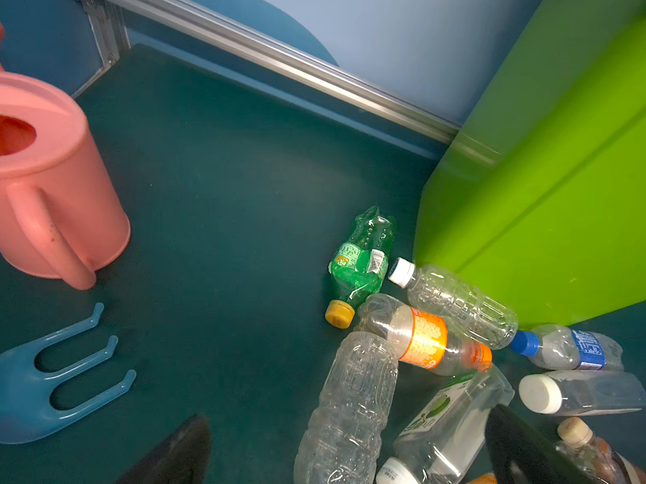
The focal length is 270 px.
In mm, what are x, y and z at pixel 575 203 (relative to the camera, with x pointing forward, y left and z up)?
(234, -230, 33)

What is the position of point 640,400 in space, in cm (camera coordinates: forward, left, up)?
(29.2, -39.2, -18.0)

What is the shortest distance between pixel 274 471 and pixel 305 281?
17.5cm

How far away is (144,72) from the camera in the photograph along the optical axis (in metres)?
0.449

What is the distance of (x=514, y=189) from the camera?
0.251 metres

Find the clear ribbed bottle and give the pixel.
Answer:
(351, 399)

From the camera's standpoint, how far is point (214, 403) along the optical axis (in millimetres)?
237

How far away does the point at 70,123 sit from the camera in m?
0.213

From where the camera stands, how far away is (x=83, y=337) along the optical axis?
9.48 inches

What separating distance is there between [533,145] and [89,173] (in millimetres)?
361

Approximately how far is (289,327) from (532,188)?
0.269 metres

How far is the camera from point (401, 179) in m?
0.499

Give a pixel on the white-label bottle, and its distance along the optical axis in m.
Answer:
(444, 415), 0.229 m

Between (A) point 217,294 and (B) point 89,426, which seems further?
(A) point 217,294

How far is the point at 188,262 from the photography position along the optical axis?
302mm

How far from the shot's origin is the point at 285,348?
27.9 cm

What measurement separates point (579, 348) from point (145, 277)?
526 mm

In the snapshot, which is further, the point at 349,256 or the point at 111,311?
the point at 349,256
